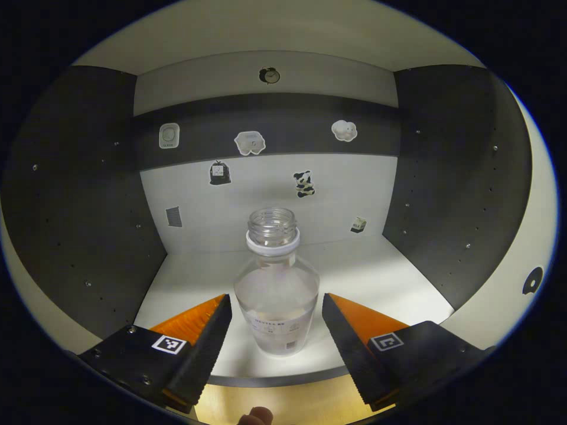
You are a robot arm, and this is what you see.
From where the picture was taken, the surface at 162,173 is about 0.264 m away.
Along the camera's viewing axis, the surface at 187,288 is 0.256 m out.
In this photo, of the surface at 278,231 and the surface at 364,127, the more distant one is the surface at 364,127.
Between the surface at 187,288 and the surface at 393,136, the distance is 0.474 m.
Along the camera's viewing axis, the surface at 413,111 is 0.225 m out.
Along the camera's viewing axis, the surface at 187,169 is 0.270 m out.
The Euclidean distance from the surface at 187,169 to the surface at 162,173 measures 0.049 m.
